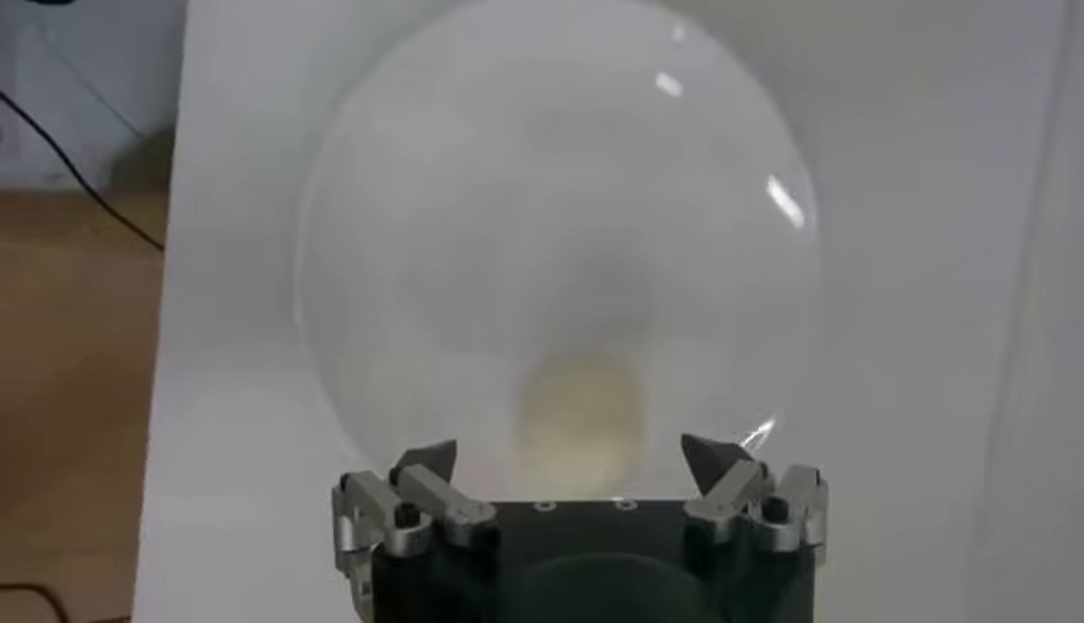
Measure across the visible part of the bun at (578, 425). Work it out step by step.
Real size ≈ 7.8 cm
Opposite edges: (520, 425), (642, 425)
Apparent size = 642 − 520 = 122 px
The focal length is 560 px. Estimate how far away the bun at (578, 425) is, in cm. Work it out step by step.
Depth = focal length × real size ÷ apparent size = 560 × 7.8 ÷ 122 = 35.8 cm
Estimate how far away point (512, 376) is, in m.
0.33
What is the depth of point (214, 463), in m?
0.29
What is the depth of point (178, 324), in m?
0.28
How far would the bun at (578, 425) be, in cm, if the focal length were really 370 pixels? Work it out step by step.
Depth = focal length × real size ÷ apparent size = 370 × 7.8 ÷ 122 = 23.7 cm
